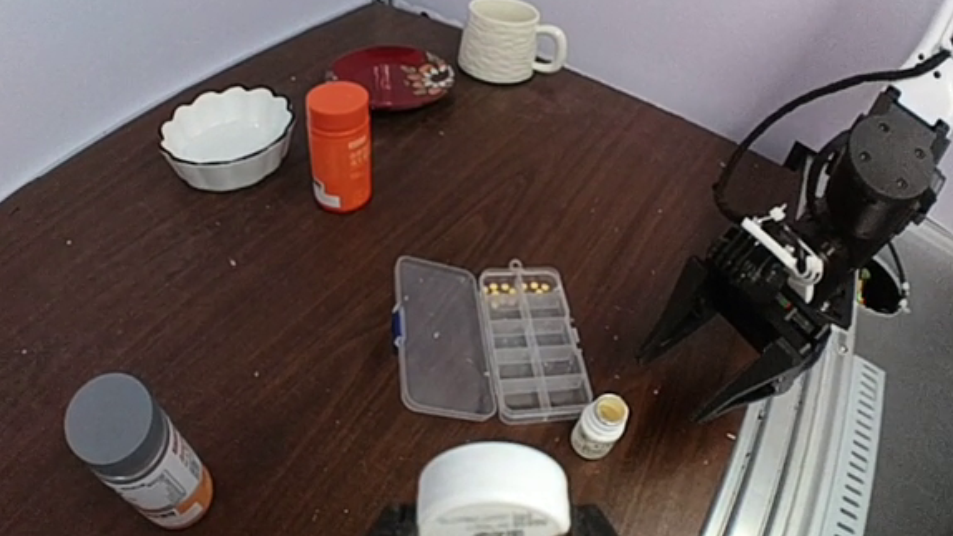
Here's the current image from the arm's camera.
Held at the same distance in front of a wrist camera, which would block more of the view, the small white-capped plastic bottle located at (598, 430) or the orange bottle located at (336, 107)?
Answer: the orange bottle
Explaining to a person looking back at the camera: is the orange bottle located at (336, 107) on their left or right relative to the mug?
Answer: right
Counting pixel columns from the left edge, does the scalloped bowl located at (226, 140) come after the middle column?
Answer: no
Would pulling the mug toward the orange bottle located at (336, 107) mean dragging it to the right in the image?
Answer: no
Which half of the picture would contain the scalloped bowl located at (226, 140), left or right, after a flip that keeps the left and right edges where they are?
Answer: left
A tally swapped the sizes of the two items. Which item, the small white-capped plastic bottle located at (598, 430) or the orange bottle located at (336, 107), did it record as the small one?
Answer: the orange bottle
